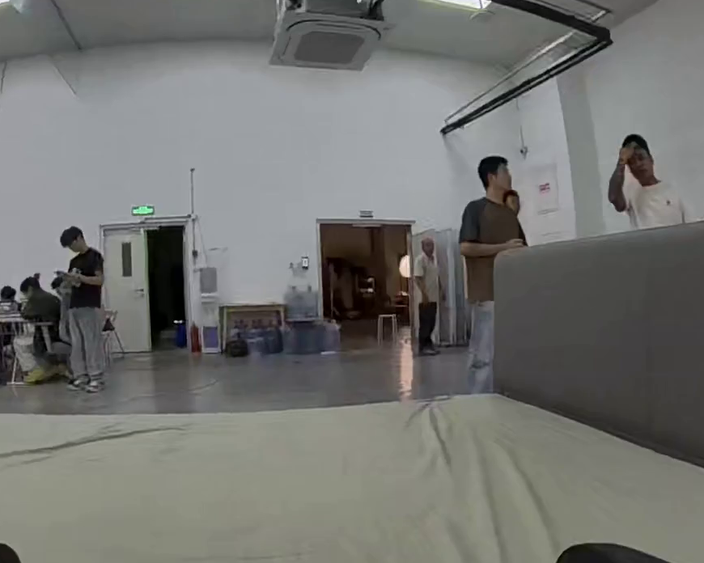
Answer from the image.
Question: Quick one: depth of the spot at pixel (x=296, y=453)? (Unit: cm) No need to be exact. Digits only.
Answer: 101

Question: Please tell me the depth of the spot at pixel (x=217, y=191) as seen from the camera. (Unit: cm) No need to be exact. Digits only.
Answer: 703

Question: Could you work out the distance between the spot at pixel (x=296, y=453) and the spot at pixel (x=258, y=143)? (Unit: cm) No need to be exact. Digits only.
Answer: 693

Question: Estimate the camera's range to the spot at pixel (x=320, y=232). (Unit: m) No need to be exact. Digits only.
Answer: 7.80

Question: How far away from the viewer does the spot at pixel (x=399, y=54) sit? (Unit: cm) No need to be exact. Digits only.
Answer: 799

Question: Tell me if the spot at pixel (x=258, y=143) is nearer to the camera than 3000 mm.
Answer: Nope

